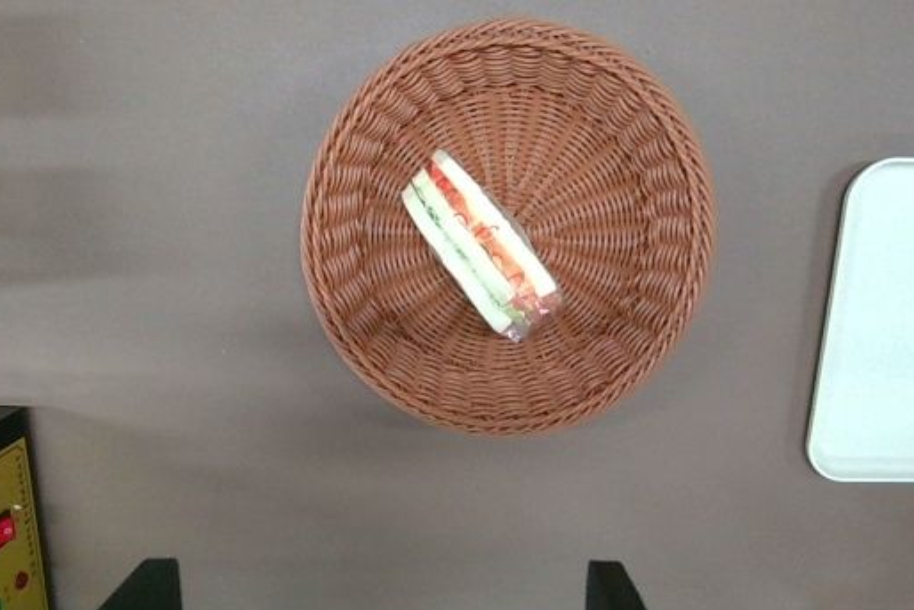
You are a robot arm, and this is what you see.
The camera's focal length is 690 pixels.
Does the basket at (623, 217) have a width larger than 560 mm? Nope.
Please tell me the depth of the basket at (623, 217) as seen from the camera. It's about 20.7 in away.
